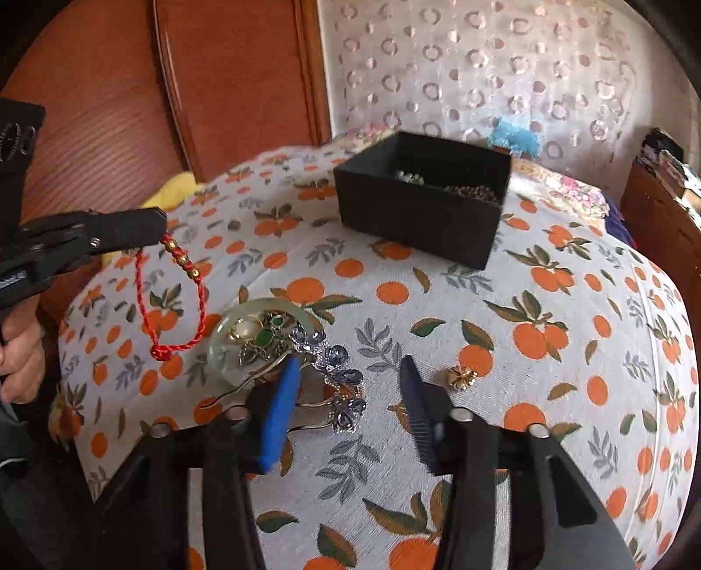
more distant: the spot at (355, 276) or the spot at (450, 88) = spot at (450, 88)
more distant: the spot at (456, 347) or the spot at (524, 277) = spot at (524, 277)
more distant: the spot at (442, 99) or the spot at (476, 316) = spot at (442, 99)
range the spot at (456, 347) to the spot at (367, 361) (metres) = 0.052
